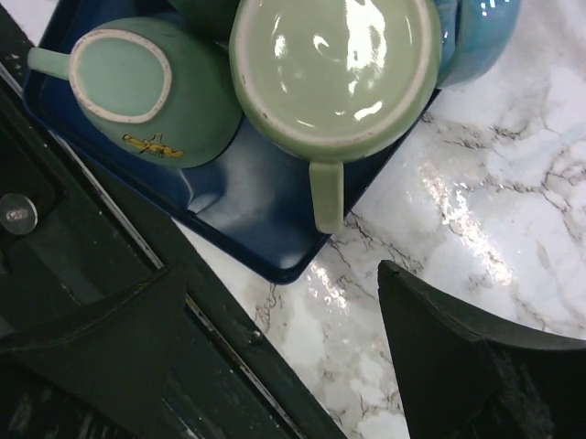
If the gripper needs to retreat from the blue mug @ (477,26), does it go right or left from the camera's viewpoint? left
Assuming x increases rightward, does the blue mug @ (477,26) have a smaller x-coordinate than the image's centre pixel? no
